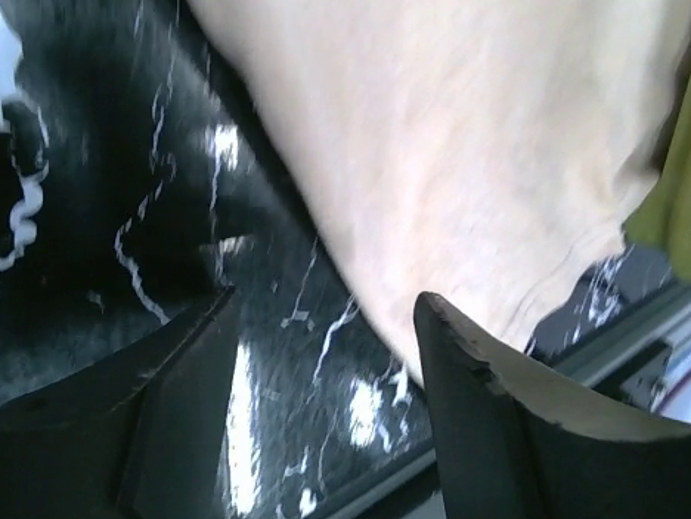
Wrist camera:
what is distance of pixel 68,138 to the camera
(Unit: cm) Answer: 11.4
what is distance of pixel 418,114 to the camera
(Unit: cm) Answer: 17.2
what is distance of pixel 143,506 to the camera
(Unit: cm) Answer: 7.5
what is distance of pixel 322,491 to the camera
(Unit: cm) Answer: 22.2
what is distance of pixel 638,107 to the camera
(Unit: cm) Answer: 26.2
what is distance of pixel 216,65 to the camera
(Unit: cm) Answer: 12.9
